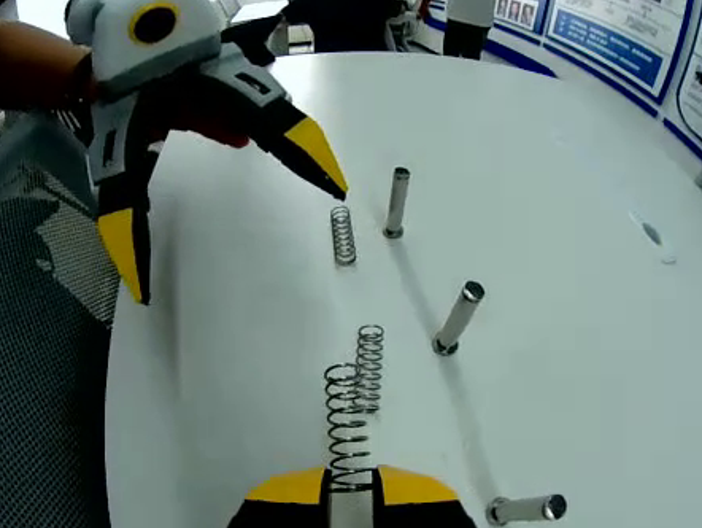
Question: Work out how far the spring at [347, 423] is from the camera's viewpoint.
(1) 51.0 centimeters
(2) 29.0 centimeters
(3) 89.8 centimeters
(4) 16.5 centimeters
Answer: 4

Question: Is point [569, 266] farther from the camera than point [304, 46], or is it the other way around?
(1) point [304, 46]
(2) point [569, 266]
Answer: 1

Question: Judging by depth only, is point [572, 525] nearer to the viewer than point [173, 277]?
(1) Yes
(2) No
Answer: 1

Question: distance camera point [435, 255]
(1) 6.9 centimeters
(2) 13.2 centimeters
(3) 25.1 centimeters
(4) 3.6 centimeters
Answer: 3

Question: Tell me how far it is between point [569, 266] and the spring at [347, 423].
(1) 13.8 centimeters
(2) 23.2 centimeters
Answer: 2

